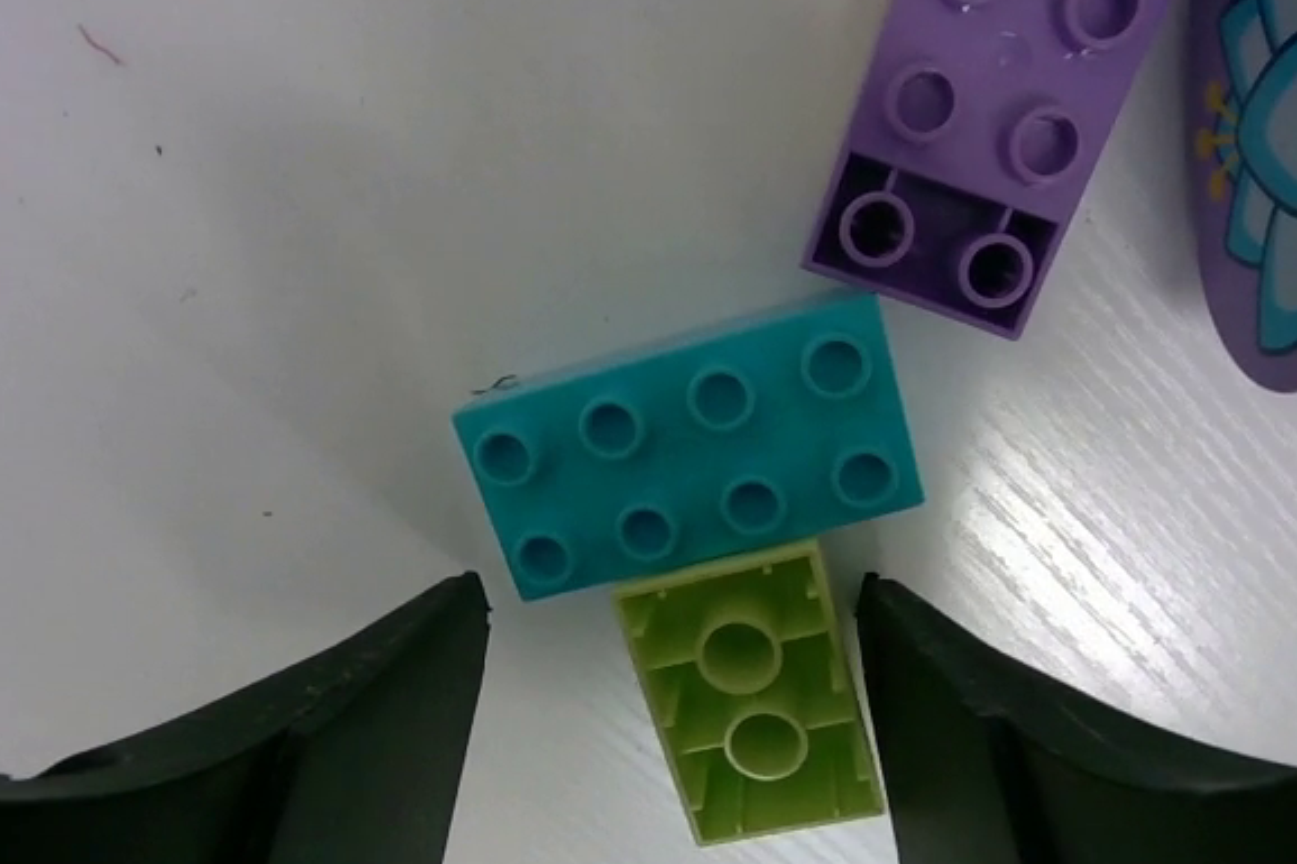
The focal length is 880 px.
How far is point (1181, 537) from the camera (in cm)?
14.3
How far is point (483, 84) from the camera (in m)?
0.131
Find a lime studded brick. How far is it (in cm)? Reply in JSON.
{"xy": [737, 651], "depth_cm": 13.8}
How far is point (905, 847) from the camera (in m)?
0.125
